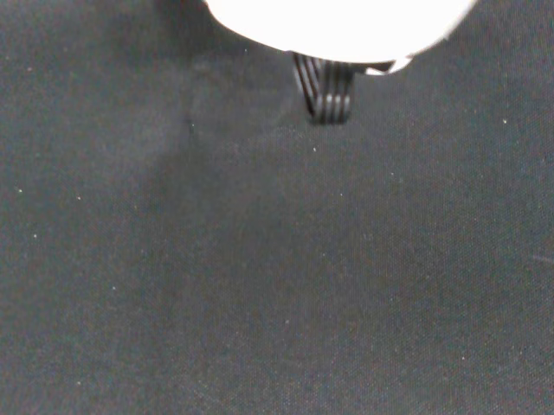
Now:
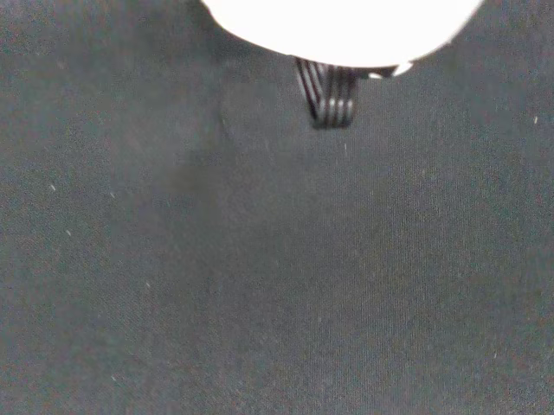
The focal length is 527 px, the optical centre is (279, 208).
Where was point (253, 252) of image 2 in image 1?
[221, 256]
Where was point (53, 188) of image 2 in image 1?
[20, 191]
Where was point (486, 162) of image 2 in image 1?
[453, 164]
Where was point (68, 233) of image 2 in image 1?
[35, 237]
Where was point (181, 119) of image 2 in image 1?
[150, 122]
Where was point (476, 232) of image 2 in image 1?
[443, 233]
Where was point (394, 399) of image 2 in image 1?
[361, 403]
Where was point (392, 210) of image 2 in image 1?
[360, 212]
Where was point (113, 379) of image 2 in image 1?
[79, 383]
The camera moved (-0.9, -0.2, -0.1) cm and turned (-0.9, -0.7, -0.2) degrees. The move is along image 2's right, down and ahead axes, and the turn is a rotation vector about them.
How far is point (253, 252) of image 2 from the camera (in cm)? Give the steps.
Same point in image 1: (221, 256)
Lens distortion: small
Corrected for the turn = (221, 256) rotated by (0.9, 0.7, 0.2) degrees = (227, 247)
Parallax in x = 227 - 253 = -26 px
Pixels from centre = 227 - 279 = -52 px
Depth = (focal length * move right - pixels from centre * move ahead) / parallax = (527 * (-0.9) - (-52) * (-0.1)) / (-26) = (-474.3 - 5.2) / (-26) = -479.5 / (-26) = 18.4 cm
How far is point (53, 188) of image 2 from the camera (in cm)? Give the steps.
Same point in image 1: (20, 191)
Lens distortion: small
Corrected for the turn = (20, 191) rotated by (0.9, 0.7, 0.2) degrees = (28, 182)
Parallax in x = 28 - 53 = -25 px
Pixels from centre = 28 - 279 = -251 px
Depth = (focal length * move right - pixels from centre * move ahead) / parallax = (527 * (-0.9) - (-251) * (-0.1)) / (-25) = (-474.3 - 25.1) / (-25) = -499.4 / (-25) = 20.0 cm
